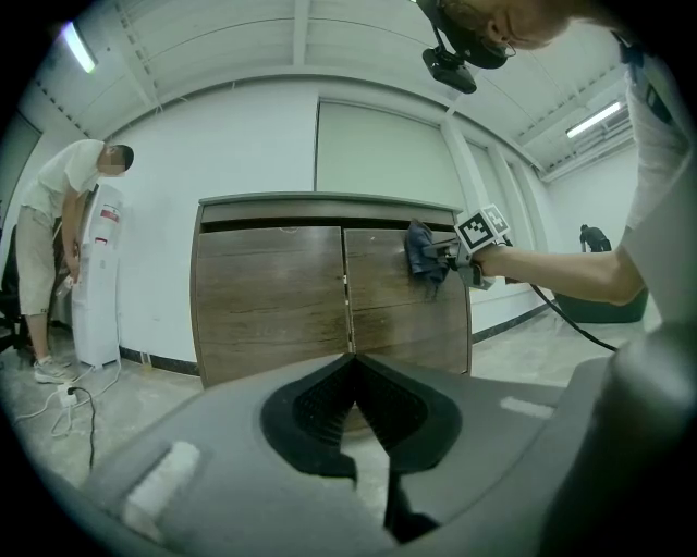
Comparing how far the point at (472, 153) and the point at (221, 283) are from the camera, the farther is the point at (472, 153).
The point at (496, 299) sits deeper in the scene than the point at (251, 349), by 80.7 cm.
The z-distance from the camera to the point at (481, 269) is 28.9 cm.
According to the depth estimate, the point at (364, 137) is 126.8 cm from the camera.
